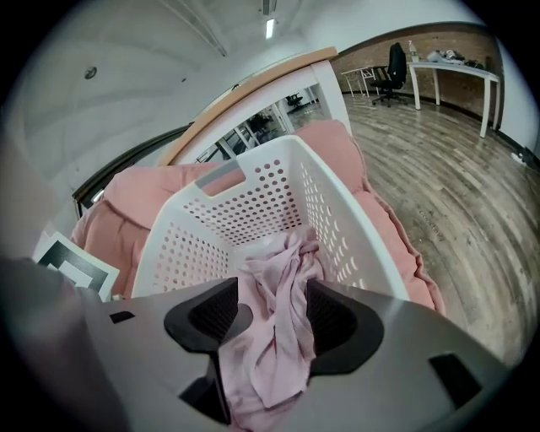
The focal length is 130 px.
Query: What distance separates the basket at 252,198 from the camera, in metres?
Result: 0.213
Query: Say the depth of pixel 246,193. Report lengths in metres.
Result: 0.204
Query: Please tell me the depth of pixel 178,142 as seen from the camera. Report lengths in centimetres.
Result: 26.5
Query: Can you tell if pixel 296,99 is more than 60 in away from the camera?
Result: Yes.
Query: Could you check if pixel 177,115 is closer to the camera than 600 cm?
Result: Yes.
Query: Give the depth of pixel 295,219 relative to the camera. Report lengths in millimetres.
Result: 263
